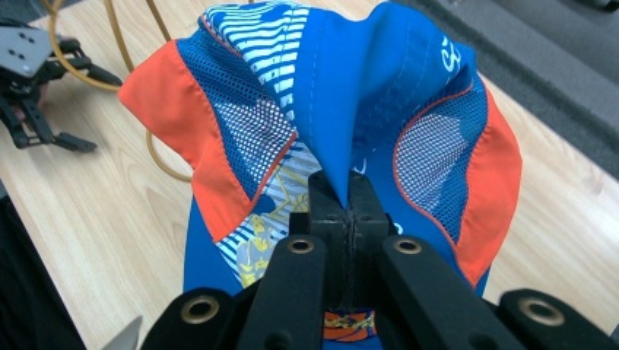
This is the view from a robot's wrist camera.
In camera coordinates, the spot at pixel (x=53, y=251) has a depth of 34.3 cm.
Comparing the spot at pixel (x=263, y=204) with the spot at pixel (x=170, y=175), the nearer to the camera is the spot at pixel (x=263, y=204).
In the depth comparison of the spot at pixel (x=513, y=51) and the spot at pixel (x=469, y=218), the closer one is the spot at pixel (x=469, y=218).
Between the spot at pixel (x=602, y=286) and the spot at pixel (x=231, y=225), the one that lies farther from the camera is the spot at pixel (x=602, y=286).
